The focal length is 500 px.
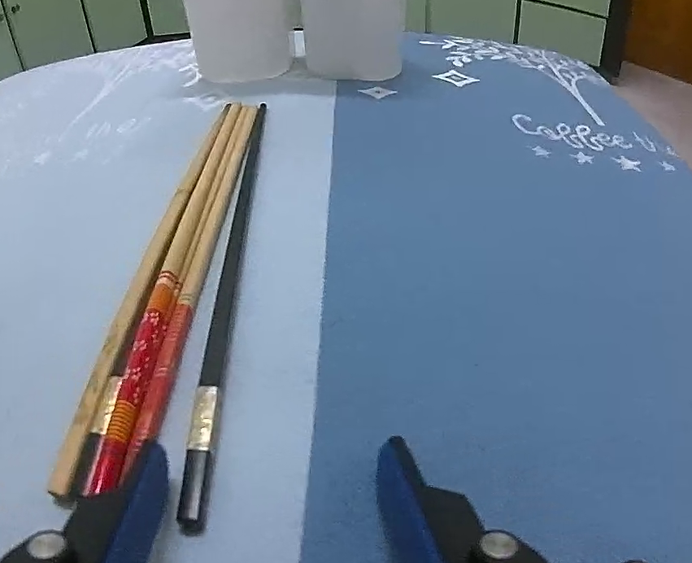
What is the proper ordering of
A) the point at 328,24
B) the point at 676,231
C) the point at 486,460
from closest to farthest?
the point at 486,460 → the point at 676,231 → the point at 328,24

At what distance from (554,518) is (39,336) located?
0.179m

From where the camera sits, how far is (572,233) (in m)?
0.200

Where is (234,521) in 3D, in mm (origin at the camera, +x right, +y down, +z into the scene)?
(-27, 60, 113)

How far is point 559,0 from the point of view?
1650 millimetres

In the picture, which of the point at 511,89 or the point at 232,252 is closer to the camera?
the point at 232,252

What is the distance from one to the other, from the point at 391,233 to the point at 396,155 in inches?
2.44

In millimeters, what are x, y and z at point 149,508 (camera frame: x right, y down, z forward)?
(-42, 49, 93)

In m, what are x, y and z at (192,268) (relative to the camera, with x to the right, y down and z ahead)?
(-0.055, -0.005, 0.174)

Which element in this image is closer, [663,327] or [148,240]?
[663,327]

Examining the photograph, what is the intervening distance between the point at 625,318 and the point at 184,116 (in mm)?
257

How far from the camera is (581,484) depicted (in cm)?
12.1

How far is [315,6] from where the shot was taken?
0.934 feet

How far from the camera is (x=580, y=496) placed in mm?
118

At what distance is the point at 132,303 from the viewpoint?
0.162 meters

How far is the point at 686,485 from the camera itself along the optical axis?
0.386 feet

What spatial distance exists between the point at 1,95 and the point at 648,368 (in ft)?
1.693

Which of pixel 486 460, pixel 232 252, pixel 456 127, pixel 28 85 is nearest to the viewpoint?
pixel 486 460

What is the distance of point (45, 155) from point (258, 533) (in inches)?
10.31

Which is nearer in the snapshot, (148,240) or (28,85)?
(148,240)

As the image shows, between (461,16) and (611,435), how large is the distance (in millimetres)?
2081

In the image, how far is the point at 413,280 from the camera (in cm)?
17.7

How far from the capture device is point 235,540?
0.109 meters
